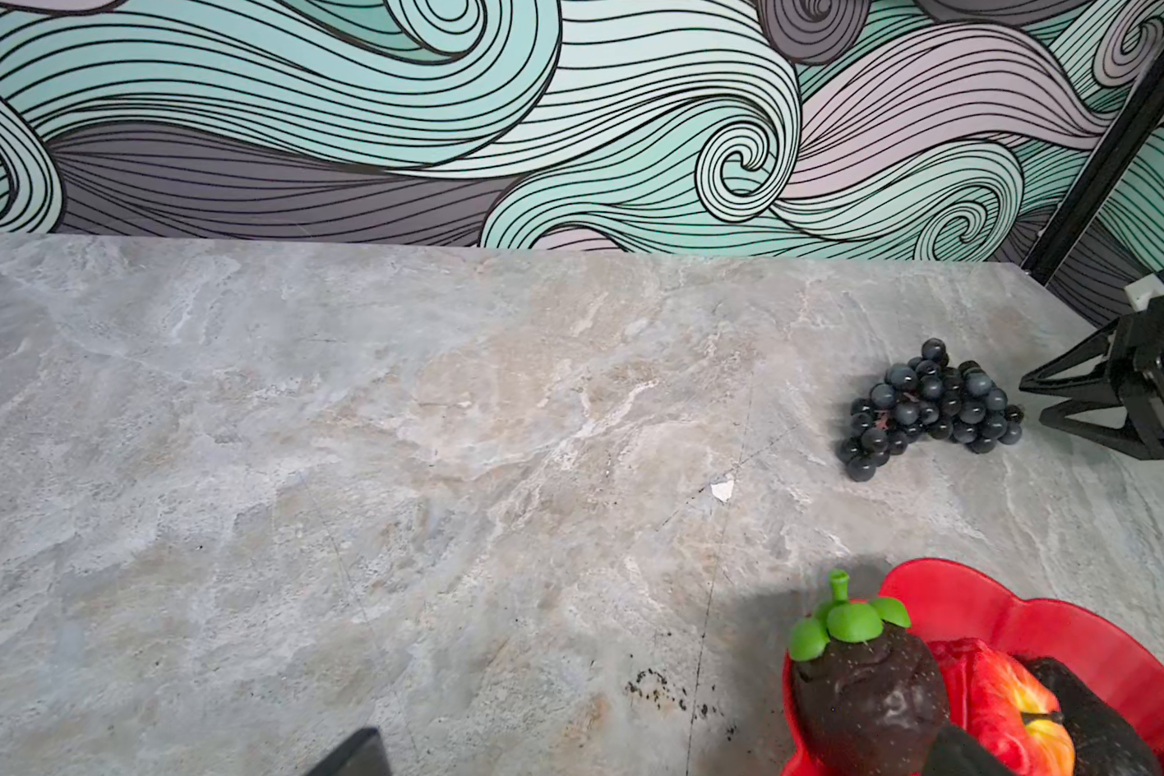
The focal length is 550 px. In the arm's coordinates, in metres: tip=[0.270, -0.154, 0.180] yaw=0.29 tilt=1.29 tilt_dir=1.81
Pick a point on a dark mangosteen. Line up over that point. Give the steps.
Dark mangosteen: pixel (870, 703)
Spot straight below the gripper: below the image
Offset right in the image: about 0.101 m
Offset up in the image: about 0.053 m
Image right, in the arm's axes = (cos(yaw), sin(yaw)) = (cos(0.29), sin(0.29)) = (0.958, 0.286)
Image up, in the arm's axes = (-sin(yaw), cos(yaw)) = (-0.286, 0.958)
Move = offset right * image right + offset up * image up = 0.101 * (0.958, 0.286) + 0.053 * (-0.286, 0.958) = (0.082, 0.080) m
New position = tip + move = (0.270, -0.154) + (0.082, 0.080) = (0.352, -0.074) m
Length of the move = sqrt(0.082^2 + 0.080^2) = 0.115 m
Lined up already (within 0.02 m)? 0.115 >= 0.02, so no
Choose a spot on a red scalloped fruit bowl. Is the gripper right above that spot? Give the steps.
Red scalloped fruit bowl: pixel (990, 600)
Spot straight below the gripper: below the image
Offset right in the image: about 0.211 m
Offset up in the image: about 0.125 m
Image right, in the arm's axes = (cos(yaw), sin(yaw)) = (cos(0.29), sin(0.29)) = (0.958, 0.286)
Image up, in the arm's axes = (-sin(yaw), cos(yaw)) = (-0.286, 0.958)
Move = offset right * image right + offset up * image up = 0.211 * (0.958, 0.286) + 0.125 * (-0.286, 0.958) = (0.166, 0.180) m
New position = tip + move = (0.270, -0.154) + (0.166, 0.180) = (0.436, 0.026) m
Length of the move = sqrt(0.166^2 + 0.180^2) = 0.245 m
Lined up (within 0.02 m)? 0.245 >= 0.02, so no
